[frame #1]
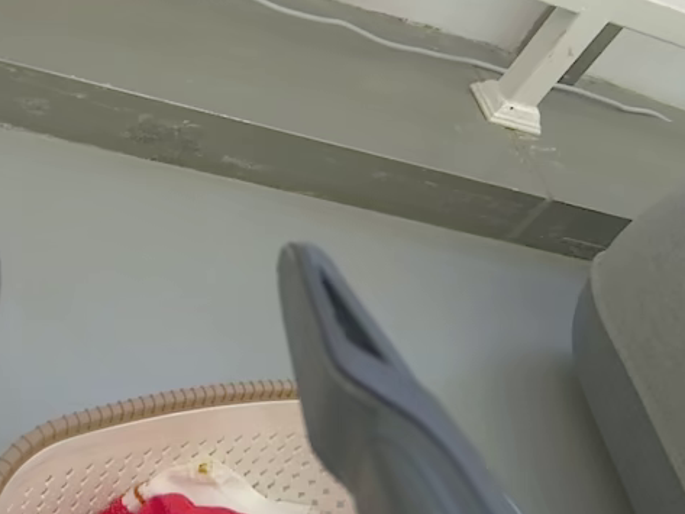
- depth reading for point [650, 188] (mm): 986
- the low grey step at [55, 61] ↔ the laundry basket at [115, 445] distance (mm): 407
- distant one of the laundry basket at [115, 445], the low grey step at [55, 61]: low grey step
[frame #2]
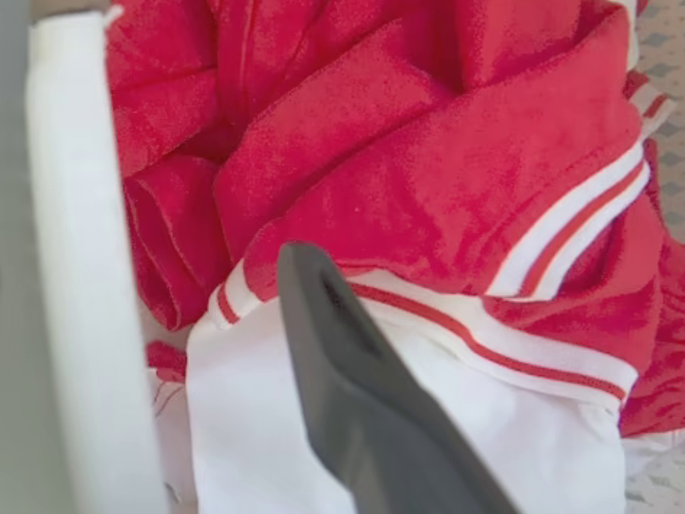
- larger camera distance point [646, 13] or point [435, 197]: point [646, 13]
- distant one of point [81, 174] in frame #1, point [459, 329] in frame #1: point [459, 329] in frame #1
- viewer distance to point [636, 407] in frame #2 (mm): 249
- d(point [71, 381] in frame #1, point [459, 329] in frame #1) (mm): 400
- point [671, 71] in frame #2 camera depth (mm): 294
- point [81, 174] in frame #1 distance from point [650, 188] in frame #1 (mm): 688
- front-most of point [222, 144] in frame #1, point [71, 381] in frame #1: point [71, 381] in frame #1
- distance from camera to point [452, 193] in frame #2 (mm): 184
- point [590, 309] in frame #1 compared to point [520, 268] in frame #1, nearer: point [590, 309] in frame #1
